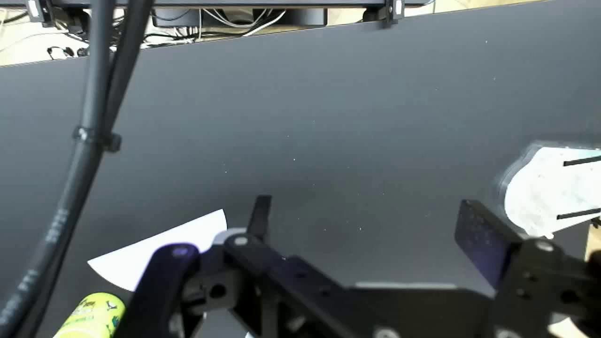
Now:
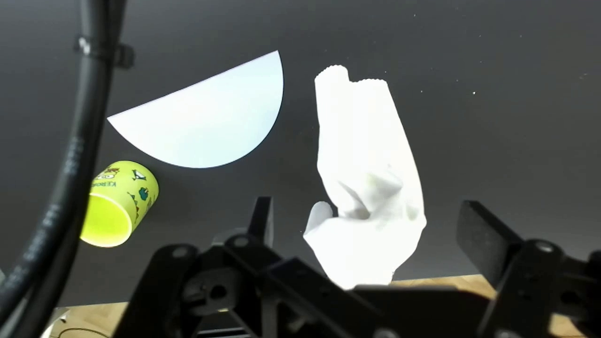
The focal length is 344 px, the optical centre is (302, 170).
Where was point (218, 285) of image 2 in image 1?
on the gripper
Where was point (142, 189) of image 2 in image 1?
[114, 318]
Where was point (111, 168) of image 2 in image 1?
[88, 301]
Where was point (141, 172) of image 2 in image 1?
[113, 302]
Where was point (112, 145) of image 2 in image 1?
[90, 281]
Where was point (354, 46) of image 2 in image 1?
[277, 204]
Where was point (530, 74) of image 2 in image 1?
[395, 217]
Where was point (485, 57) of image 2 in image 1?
[365, 207]
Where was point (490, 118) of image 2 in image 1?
[376, 245]
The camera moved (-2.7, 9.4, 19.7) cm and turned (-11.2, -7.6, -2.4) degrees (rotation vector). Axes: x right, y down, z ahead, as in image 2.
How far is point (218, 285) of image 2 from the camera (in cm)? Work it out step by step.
In image 1: it moves with the camera, so can't triangulate
Estimated depth ≈ 11.3 cm
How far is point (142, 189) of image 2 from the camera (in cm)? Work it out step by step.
In image 1: (114, 318)
Lens distortion: small
With the camera's turn undone = (114, 318) rotated by (11.2, 7.6, 2.4) degrees = (174, 231)
Shift in y = 231 - 189 = 42 px
Pixels from centre = 231 - 170 = 61 px
Depth = (focal length * move down - pixels from centre * move ahead) / shift = (344 * 9.4 - 61 * 19.7) / 42 = (3233.6 - 1201.7) / 42 = 2031.9 / 42 = 48.4 cm
